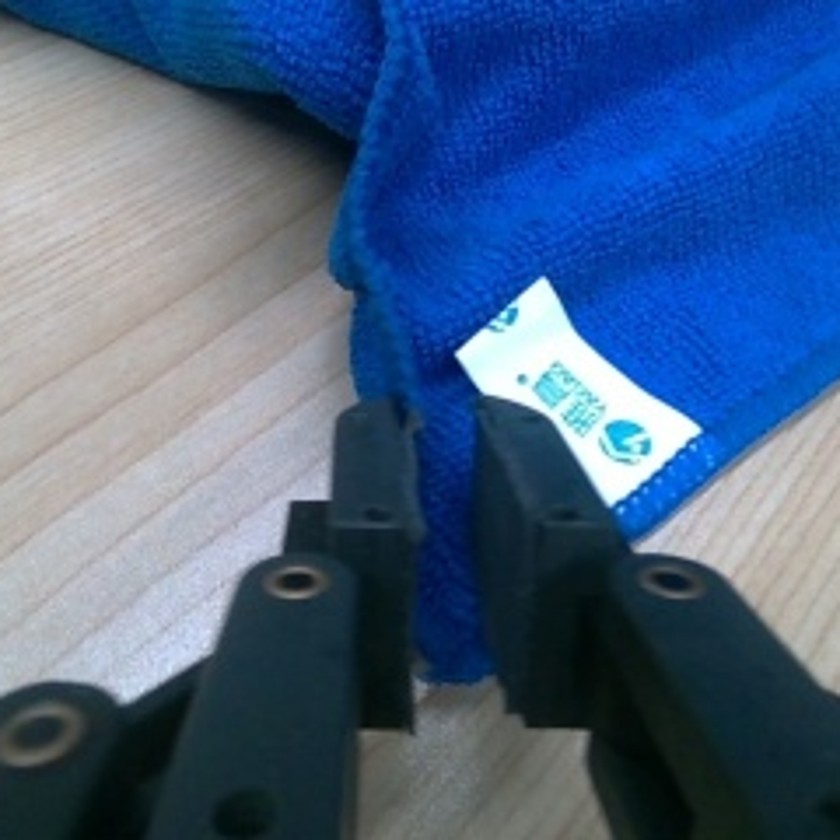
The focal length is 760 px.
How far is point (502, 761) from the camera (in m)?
0.099
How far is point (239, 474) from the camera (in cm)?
11.7
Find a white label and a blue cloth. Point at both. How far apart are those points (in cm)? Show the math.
White label: pixel (530, 362), depth ≈ 10.9 cm
Blue cloth: pixel (761, 166), depth ≈ 12.8 cm
Difference in the image plane ≈ 5.6 cm
Depth difference = 12.8 − 10.9 = 1.9 cm
Straight-line distance = √(difference in the image plane² + depth difference²) = √(5.6² + 1.9²) = 5.9 cm
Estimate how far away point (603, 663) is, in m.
0.073
